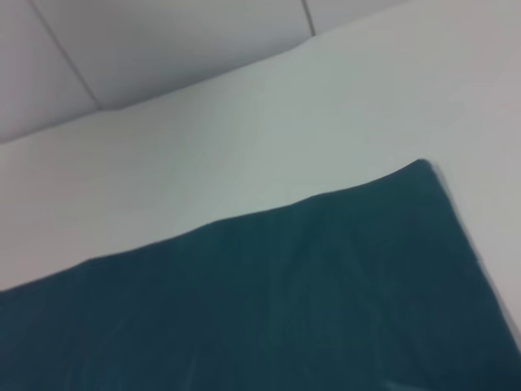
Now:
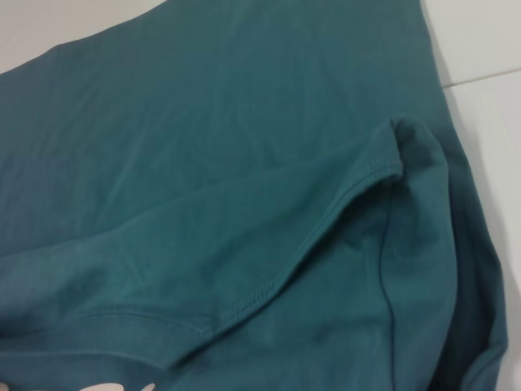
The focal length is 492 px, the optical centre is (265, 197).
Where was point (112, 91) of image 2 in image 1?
[154, 321]
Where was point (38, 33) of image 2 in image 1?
[70, 240]
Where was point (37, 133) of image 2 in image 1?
[66, 366]
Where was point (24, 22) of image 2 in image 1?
[54, 225]
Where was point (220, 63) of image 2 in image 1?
[274, 300]
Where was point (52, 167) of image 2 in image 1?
out of view
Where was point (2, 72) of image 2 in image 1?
[28, 281]
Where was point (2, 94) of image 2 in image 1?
[27, 309]
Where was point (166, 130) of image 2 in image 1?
[219, 380]
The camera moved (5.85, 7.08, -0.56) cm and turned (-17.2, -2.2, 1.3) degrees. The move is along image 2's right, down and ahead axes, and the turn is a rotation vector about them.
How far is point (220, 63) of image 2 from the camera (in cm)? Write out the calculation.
Same point in image 1: (274, 300)
Lens distortion: small
Without the rotation = (274, 300) rotated by (17.2, 2.2, -1.3) degrees = (293, 150)
Parallax in y = 150 − 63 = 87 px
Pixels from centre = 150 − 197 = -47 px
Depth = (focal length × move down − pixels from centre × move ahead) ÷ parallax = (492 × 7.08 − (-47) × (-0.56)) ÷ 87 = (3483.36 − 26.32) ÷ 87 = 3457.04 ÷ 87 = 39.7 cm
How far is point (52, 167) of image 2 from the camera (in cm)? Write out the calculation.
Same point in image 1: out of view, so can't triangulate
Depth ≈ 40.4 cm
